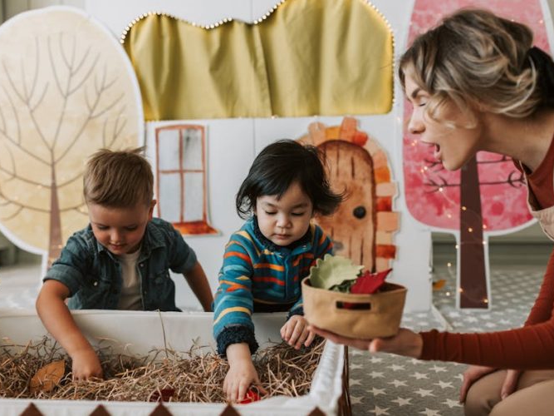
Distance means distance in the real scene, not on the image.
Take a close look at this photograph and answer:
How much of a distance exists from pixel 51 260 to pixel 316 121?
4.00ft

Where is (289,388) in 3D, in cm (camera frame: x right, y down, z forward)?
(2, 34, 110)

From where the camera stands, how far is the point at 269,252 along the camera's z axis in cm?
126

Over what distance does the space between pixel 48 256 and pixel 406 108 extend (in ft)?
5.03

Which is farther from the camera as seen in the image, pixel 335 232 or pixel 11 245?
pixel 11 245

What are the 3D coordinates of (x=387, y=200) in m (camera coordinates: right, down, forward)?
(0.42, -0.03, 2.18)

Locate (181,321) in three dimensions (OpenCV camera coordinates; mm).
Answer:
(-218, 259, 1325)

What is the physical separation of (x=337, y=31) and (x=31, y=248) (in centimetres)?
149

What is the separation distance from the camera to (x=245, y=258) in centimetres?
125

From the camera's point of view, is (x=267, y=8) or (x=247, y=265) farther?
(x=267, y=8)

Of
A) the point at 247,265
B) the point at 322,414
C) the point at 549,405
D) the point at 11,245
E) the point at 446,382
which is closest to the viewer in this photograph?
the point at 322,414

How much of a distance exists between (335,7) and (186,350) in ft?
4.68

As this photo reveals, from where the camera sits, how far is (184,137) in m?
2.26

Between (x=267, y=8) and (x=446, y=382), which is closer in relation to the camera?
(x=446, y=382)

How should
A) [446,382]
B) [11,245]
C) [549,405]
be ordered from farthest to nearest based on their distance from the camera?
[11,245]
[446,382]
[549,405]

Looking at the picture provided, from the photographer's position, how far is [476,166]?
2180 mm

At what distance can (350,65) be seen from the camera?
2.19 meters

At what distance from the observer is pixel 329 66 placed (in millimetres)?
2208

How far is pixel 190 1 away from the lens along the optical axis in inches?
87.7

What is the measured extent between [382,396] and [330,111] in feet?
3.75

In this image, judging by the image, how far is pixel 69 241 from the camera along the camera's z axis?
1461 millimetres

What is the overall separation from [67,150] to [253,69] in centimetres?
82

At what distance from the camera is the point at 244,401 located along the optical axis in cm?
100
